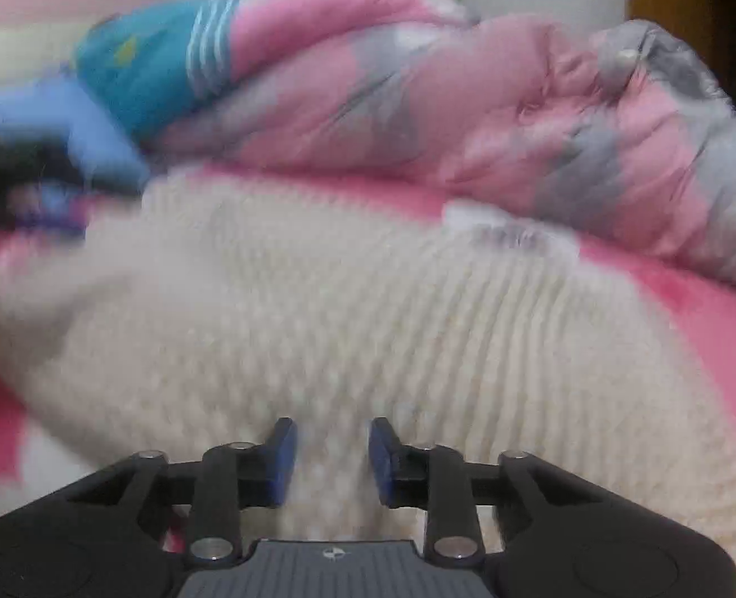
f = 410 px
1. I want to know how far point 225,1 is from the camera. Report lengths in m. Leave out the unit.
0.605
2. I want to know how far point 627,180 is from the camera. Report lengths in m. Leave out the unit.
0.486
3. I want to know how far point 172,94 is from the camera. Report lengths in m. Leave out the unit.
0.603
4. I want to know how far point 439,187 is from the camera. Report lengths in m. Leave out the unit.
0.609
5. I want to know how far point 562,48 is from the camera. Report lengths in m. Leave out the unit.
0.594
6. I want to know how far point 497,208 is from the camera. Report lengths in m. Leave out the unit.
0.566
